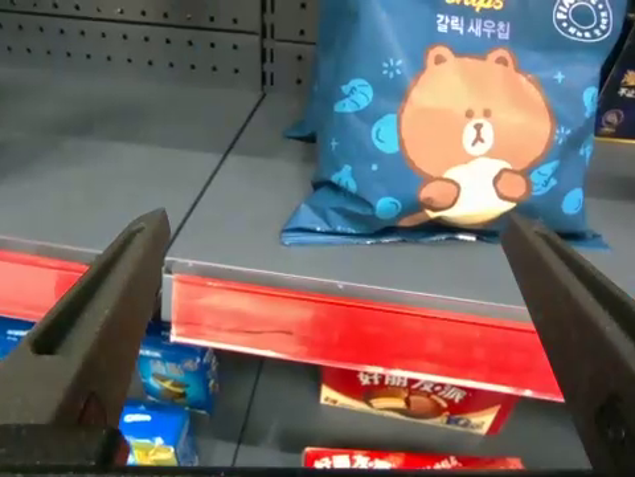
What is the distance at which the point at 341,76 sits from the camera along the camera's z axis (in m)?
0.24

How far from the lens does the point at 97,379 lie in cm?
7.7

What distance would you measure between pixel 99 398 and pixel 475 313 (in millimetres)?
196

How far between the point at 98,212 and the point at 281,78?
246 millimetres

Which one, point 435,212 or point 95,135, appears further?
point 95,135

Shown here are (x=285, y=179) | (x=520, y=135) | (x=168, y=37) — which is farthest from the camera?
(x=168, y=37)

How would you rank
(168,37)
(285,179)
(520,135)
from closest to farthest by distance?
(520,135)
(285,179)
(168,37)

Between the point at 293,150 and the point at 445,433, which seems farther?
the point at 445,433

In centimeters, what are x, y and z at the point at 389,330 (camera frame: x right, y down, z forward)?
(3.8, 4.9, 23.3)

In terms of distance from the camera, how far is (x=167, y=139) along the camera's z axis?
35.6 cm

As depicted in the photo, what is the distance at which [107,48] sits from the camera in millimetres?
453

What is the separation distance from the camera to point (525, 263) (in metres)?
0.11

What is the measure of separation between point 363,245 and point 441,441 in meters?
0.42

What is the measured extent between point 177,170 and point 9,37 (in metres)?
0.32

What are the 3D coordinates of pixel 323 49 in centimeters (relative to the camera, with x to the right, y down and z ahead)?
(0.3, -11.2, 25.7)

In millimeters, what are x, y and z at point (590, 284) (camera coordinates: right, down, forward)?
(59, 10, 95)

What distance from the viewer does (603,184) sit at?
336 mm

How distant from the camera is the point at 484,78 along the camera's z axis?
0.22 meters

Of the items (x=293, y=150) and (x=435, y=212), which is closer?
(x=435, y=212)

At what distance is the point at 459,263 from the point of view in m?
0.25

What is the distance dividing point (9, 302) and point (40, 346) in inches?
8.99

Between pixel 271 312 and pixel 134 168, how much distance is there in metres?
0.17

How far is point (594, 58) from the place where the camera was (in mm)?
229
